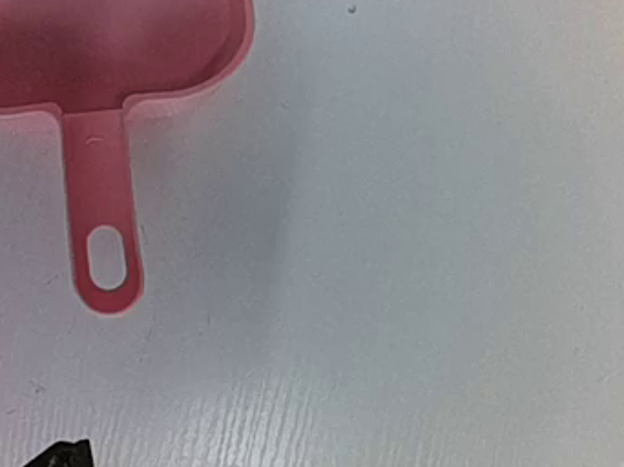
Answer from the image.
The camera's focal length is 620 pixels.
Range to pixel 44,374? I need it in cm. Around 24.1 cm
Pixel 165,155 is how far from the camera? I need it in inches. Around 10.3 in
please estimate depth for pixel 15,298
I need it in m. Around 0.241 m
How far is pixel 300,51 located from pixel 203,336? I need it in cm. Around 13.6 cm
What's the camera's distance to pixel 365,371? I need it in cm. Around 27.6 cm
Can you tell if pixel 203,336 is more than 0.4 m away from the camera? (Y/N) N
